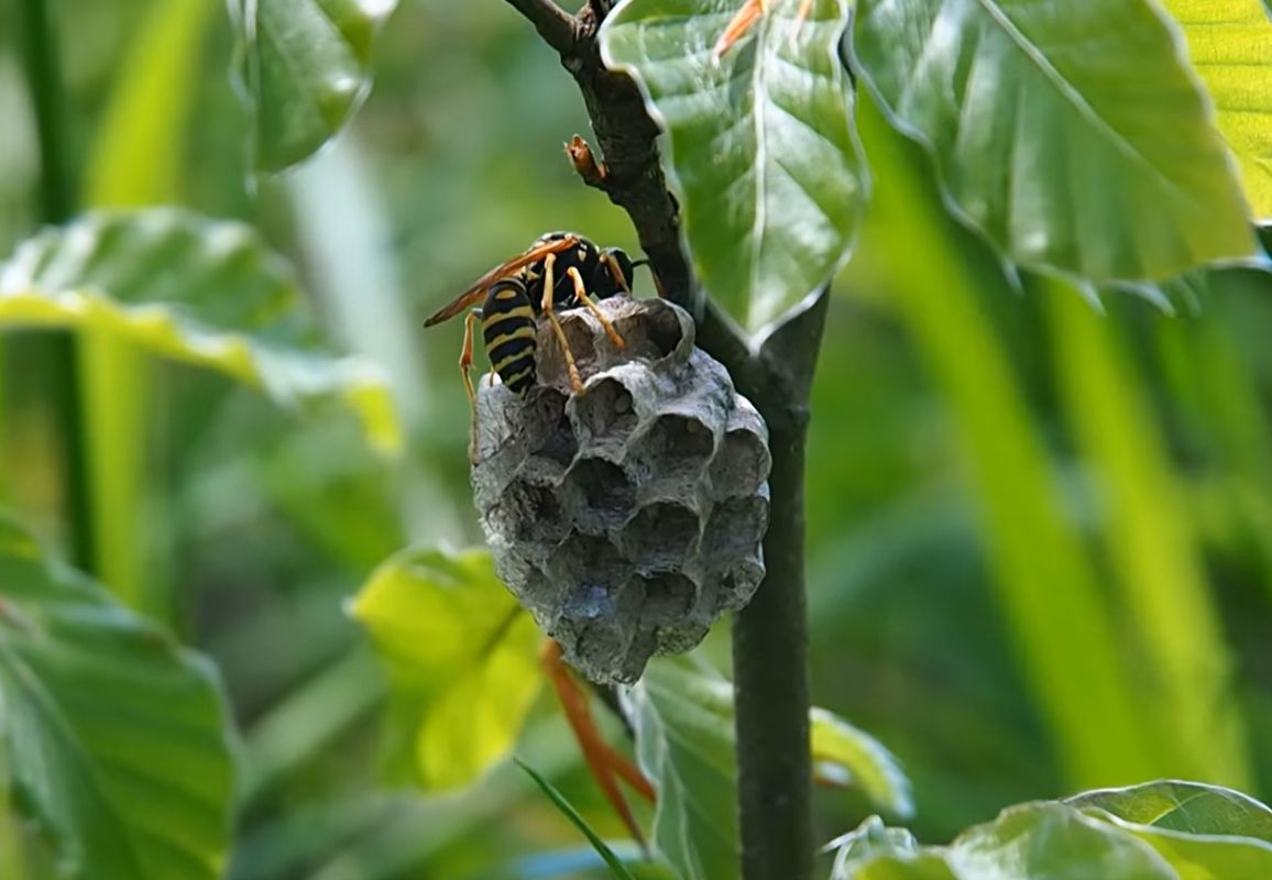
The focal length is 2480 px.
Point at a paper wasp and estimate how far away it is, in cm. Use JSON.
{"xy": [536, 299], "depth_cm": 18.8}
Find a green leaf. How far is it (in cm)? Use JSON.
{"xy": [451, 661], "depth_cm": 22.6}
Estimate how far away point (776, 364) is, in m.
0.18
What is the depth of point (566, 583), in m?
0.18
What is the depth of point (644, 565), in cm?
17.5
